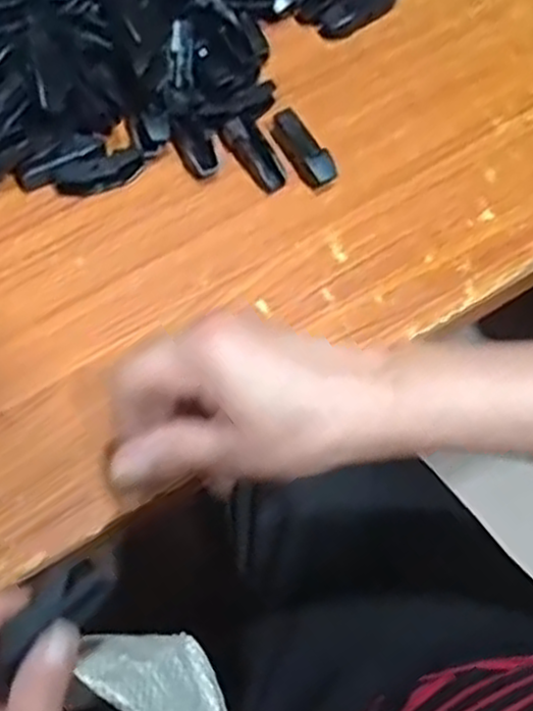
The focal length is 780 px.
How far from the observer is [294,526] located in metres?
0.523

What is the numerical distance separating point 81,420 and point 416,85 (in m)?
0.297

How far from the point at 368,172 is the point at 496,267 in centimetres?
9.5

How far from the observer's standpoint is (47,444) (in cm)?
40.8

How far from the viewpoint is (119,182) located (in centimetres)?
48.2

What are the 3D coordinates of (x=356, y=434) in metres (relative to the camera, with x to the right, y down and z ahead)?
(0.036, 0.034, 0.324)

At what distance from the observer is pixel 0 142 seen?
1.530ft

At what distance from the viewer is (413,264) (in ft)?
1.553

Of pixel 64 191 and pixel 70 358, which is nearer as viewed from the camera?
pixel 70 358

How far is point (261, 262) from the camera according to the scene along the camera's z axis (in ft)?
1.541

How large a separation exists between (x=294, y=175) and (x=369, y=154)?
0.160ft

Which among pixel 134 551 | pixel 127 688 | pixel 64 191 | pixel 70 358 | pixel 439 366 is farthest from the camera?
pixel 134 551

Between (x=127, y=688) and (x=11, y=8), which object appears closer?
(x=127, y=688)

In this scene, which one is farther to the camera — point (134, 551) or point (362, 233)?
point (134, 551)

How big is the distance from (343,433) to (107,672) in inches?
7.62

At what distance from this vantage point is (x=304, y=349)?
1.088ft

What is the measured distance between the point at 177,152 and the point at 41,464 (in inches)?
8.13

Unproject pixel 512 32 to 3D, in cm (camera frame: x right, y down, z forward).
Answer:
(15.1, -19.6, 55.0)

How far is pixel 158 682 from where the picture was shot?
1.338 ft

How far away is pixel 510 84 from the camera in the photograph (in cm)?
53.5

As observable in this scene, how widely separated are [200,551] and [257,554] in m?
0.195

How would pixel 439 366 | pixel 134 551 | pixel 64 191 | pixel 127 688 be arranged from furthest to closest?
pixel 134 551 → pixel 64 191 → pixel 127 688 → pixel 439 366

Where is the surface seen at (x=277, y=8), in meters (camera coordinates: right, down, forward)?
(0.004, -0.210, 0.539)
